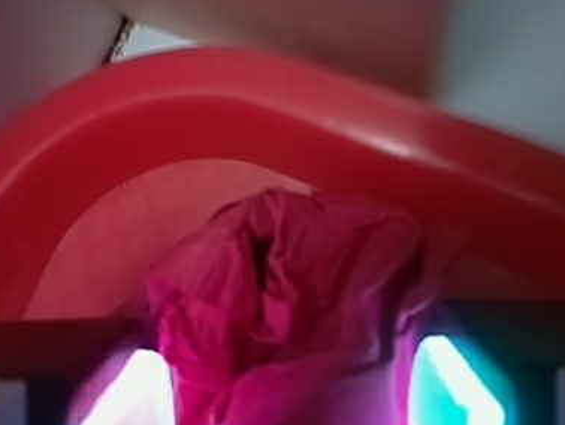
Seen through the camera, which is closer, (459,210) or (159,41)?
(459,210)

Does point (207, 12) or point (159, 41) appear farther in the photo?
point (159, 41)

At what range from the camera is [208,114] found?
0.311ft

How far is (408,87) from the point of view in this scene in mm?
85

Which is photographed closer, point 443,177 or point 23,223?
point 443,177

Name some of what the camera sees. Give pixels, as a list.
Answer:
- red paper [286, 322]

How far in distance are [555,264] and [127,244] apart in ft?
0.280

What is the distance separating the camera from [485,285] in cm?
9.1

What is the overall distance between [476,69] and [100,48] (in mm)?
82

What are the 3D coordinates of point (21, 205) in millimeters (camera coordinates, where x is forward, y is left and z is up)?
(100, 54, 1)

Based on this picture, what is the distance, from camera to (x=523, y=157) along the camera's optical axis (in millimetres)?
78

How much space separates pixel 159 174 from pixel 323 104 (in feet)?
0.146

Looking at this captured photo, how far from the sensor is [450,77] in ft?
0.319

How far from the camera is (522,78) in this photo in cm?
9.4

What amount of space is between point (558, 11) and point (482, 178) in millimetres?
44

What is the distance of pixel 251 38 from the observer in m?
0.091

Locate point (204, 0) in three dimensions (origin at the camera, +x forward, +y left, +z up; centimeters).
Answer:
(8.3, 1.4, 3.7)

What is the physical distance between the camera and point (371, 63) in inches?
3.19
